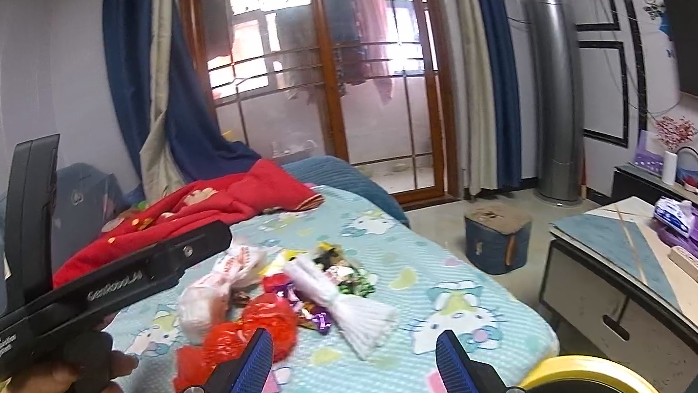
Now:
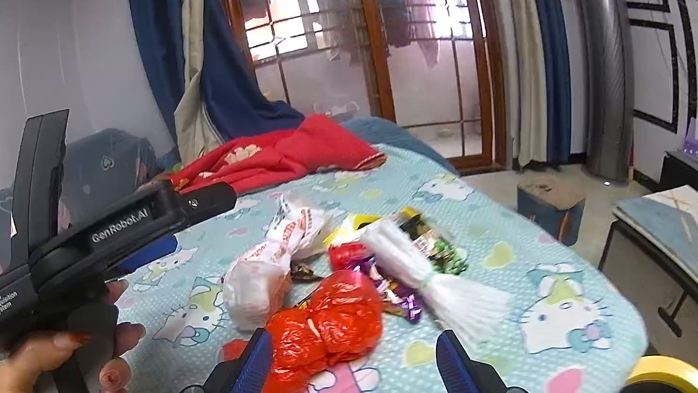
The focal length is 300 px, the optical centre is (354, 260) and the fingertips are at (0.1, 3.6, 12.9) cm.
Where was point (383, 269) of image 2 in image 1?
[300, 293]
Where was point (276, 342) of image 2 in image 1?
[213, 345]
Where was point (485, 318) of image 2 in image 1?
[374, 326]
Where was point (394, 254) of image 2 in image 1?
[306, 280]
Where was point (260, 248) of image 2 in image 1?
[206, 278]
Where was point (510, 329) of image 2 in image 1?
[401, 336]
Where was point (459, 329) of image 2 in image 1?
[355, 337]
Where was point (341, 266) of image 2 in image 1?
[268, 292]
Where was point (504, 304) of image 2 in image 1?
[388, 314]
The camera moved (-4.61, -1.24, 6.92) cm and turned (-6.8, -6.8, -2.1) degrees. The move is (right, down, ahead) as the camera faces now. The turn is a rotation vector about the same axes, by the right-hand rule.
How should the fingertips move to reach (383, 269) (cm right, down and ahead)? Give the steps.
Same point in image 1: (300, 293)
Lens distortion: small
Corrected for the turn = (300, 293) rotated by (6.8, 6.8, 2.1) degrees = (336, 256)
Parallax in x = 336 − 383 = -47 px
Pixels from centre = 336 − 354 = -18 px
Depth = (focal length × move right − pixels from centre × move ahead) / parallax = (300 × (-4.61) − (-18) × 6.92) / (-47) = (-1383 − (-124.56)) / (-47) = -1258.44 / (-47) = 26.8 cm
Right of the camera = (x − centre x) × depth / focal length = (383 − 354) × 26.8 / 300 = 2.6 cm
Down from the camera = (y − centre y) × depth / focal length = (269 − 260) × 26.8 / 300 = 0.8 cm
Offset = (right, down, depth) − fingertips = (2.6, 0.8, 26.8) − (0.1, 3.6, 12.9) = (2.5, -2.8, 13.9) cm
Between the fingers? no
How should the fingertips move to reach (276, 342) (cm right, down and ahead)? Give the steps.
Same point in image 1: (213, 345)
Lens distortion: too large to triangulate
Depth by eye ≈ 19.2 cm
Right of the camera ≈ -5.3 cm
Down from the camera ≈ 5.5 cm
Offset = (right, down, depth) − fingertips = (-5.3, 5.5, 19.2) − (0.1, 3.6, 12.9) = (-5.4, 1.9, 6.3) cm
Between the fingers? no
